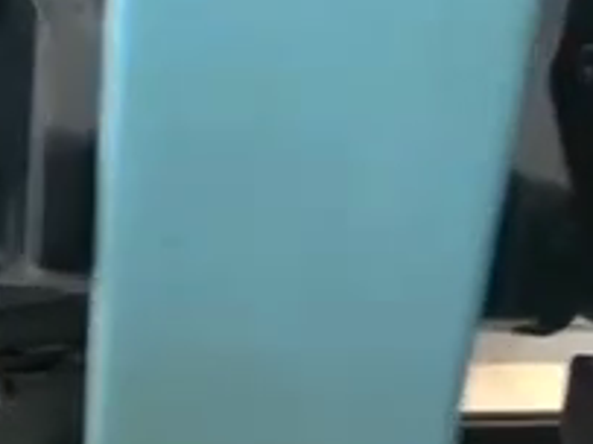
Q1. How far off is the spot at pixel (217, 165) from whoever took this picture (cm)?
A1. Its depth is about 7.2 cm.

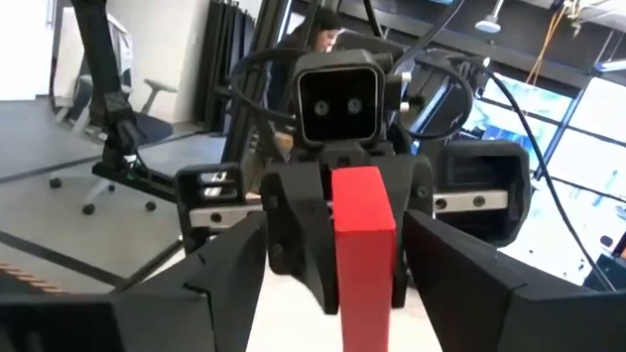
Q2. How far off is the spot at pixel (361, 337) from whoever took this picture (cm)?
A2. Its depth is about 10.6 cm.

